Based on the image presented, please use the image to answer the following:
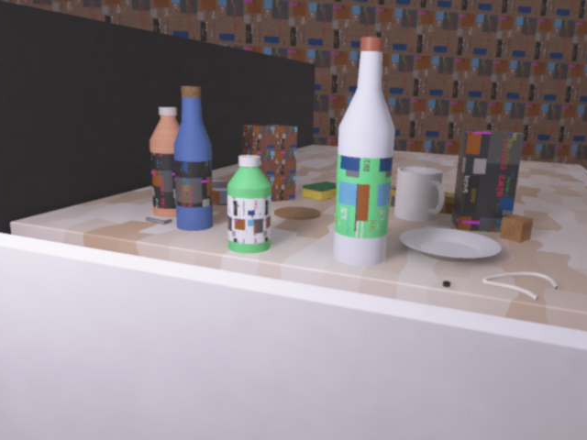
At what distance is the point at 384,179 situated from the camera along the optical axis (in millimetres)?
641

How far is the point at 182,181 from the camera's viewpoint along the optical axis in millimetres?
792

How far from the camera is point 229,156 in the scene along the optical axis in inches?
59.51

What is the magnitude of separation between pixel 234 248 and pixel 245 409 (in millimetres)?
433

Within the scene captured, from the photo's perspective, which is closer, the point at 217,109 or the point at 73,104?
the point at 73,104

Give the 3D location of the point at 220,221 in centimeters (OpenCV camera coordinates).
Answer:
(-13.0, 0.2, 87.5)

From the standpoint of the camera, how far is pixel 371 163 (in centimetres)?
62.8

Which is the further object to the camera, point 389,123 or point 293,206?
point 293,206

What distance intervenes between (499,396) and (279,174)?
0.83 metres

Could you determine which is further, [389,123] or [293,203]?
[293,203]

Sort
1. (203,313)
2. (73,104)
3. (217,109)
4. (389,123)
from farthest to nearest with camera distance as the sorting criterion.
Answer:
(217,109) → (73,104) → (389,123) → (203,313)

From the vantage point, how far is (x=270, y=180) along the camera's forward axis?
1022 millimetres

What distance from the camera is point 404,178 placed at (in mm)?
902

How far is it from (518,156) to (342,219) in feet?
1.21

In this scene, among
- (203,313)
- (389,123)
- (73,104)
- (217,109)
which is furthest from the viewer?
(217,109)

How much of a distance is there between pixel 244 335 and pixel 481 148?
669 millimetres

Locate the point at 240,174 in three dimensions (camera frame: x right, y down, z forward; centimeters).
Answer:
(-7.4, -6.4, 69.2)

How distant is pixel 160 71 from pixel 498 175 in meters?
0.80

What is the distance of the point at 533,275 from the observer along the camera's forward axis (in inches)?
25.01

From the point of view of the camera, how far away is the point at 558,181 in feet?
4.64

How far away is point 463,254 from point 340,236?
0.642ft

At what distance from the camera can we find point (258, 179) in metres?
0.69

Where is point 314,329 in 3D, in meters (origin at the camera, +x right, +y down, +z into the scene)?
(0.011, 0.059, 0.258)
